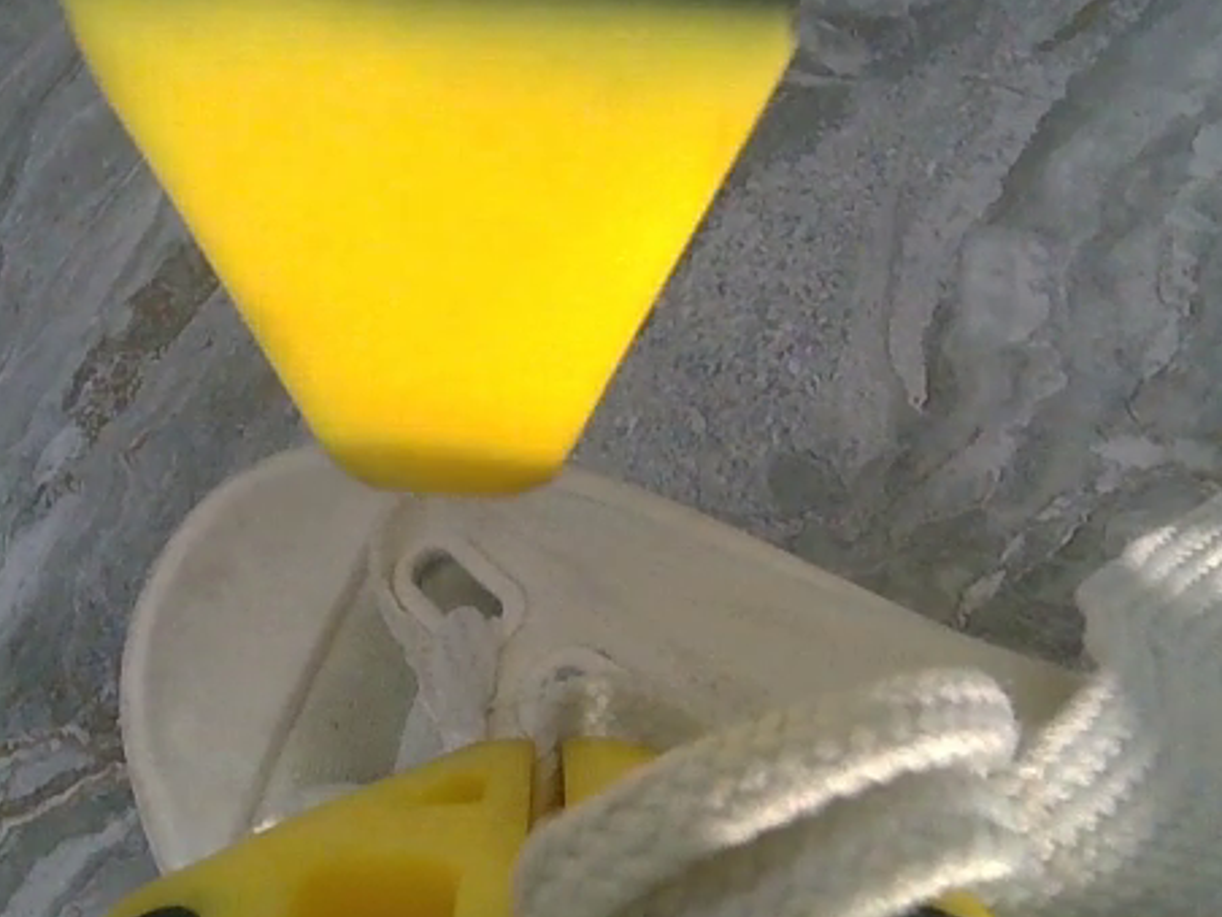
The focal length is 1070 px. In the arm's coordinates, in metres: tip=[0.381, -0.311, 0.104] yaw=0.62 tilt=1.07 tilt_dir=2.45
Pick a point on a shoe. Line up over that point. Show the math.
Shoe: at (863, 764)
Spot straight below the gripper: (789, 913)
Offset right in the picture ≈ 0.032 m
Offset up in the picture ≈ -0.004 m
Picture right, in the arm's axes = (cos(yaw), sin(yaw)) = (cos(0.62), sin(0.62)) = (0.814, 0.581)
Picture up, in the arm's axes = (-sin(yaw), cos(yaw)) = (-0.581, 0.814)
Move = offset right × picture right + offset up × picture up = 0.032 × (0.814, 0.581) + (-0.004) × (-0.581, 0.814) = (0.028, 0.015) m
Target = tip + move = (0.381, -0.311) + (0.028, 0.015) = (0.409, -0.296) m
Length of the move = √(0.028² + 0.015²) = 0.032 m
Lined up to begin with (within 0.02 m)? 0.032 ≥ 0.02, so no
